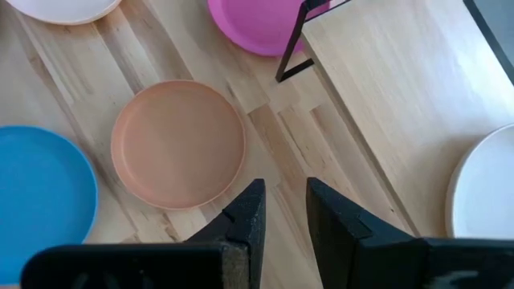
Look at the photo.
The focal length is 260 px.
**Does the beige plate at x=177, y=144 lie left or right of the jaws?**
It's left for the beige plate at x=177, y=144.

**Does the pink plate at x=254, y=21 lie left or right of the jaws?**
It's left for the pink plate at x=254, y=21.

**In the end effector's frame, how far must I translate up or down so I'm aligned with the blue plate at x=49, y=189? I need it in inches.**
It's 5.0in down in the gripper's frame.

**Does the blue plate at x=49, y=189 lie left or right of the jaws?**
It's left for the blue plate at x=49, y=189.

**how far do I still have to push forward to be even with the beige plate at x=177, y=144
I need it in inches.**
That'd be 10.6in.

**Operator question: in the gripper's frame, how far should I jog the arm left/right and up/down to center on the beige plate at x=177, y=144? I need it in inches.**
Go 5.4in left and 3.2in down.

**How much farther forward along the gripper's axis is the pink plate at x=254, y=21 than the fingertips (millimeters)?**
Roughly 370mm ahead of the tips.

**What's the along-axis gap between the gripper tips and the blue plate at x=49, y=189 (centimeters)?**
Approx. 21.3cm.

